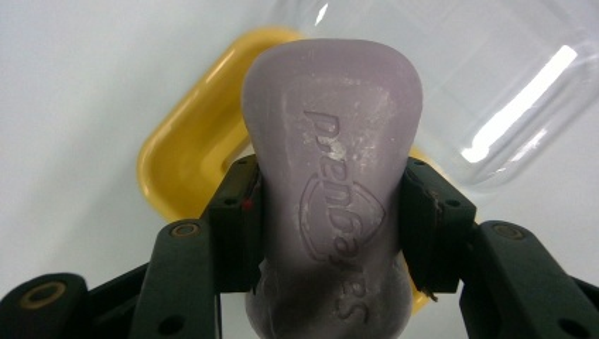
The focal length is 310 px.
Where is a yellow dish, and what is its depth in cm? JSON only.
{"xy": [185, 151], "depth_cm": 14.2}
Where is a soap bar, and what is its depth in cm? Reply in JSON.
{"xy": [332, 205], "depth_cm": 6.8}
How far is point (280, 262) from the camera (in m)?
0.071
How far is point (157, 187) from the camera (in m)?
0.130
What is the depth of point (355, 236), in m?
0.068
